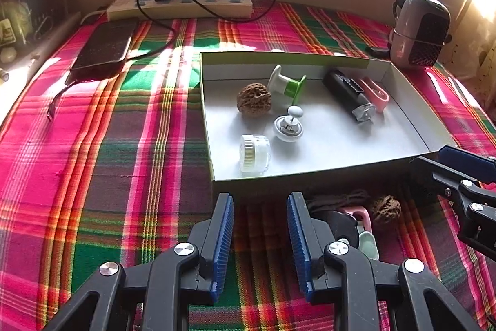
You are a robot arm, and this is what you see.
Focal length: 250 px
[request] If a crop box centered on the phone were slid until it was centered on the white knob, would it slide left or right?
[reply] right
[request] Going straight to the power strip from the pink clip, does the wrist move toward the image's right or left side?
[reply] left
[request] A tight bounding box around the green-and-white spool must grow to also include the phone. Which side edge has to be pushed outward, the left or right one?
[reply] left
[request] Looking from the camera, on which side of the power strip would you fail to find the green-and-white spool, right or left?
[reply] left
[request] Someone directly in front of the camera, looking back at it, wants to face the pink clip. Should they turn left or right?
[reply] left
[request] To bring the shallow white box tray located at (325, 145) to the middle of the view, should the viewport pan left or right?
[reply] right
